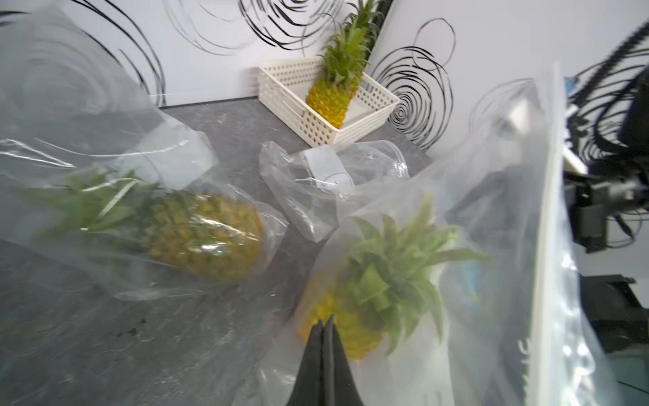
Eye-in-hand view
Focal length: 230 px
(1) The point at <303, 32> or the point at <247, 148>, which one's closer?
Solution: point at <247, 148>
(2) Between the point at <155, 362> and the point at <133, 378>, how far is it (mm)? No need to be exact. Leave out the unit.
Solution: 19
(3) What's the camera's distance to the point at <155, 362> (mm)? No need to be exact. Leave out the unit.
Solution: 237
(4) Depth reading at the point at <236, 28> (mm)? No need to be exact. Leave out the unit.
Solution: 479
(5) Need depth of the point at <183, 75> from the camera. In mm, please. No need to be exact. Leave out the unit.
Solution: 473
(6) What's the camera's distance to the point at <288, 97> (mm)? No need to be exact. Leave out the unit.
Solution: 495
